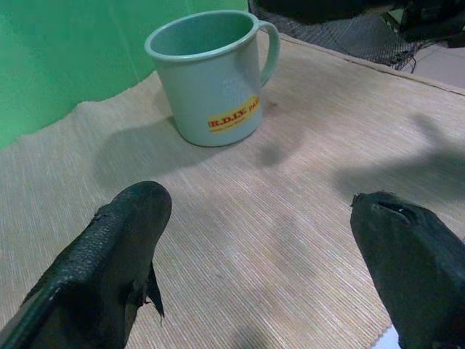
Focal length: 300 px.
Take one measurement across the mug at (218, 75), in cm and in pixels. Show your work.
Real size: about 9.9 cm
Opposite edges: (167, 96), (279, 51)
Size in pixels = sqrt((279 - 167)^2 + (96 - 51)^2) = 121 px
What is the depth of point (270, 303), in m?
0.154
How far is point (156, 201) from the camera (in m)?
0.093
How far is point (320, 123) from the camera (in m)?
0.241
